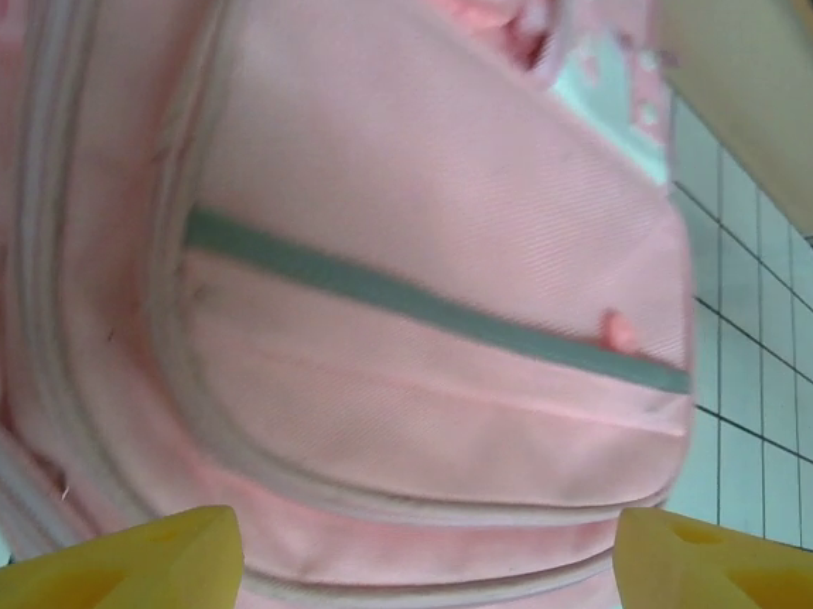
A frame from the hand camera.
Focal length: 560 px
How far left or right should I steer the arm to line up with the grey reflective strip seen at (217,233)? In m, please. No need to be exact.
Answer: 0.05 metres left, approximately.
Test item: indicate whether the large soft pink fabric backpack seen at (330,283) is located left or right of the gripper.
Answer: It's left for the large soft pink fabric backpack seen at (330,283).
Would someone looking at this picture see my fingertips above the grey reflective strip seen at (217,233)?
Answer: No.
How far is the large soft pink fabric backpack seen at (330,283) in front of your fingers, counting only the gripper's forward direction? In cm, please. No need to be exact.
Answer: Estimated 7 centimetres.
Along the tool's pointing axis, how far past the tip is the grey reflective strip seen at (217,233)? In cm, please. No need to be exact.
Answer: I'd say 6 centimetres.
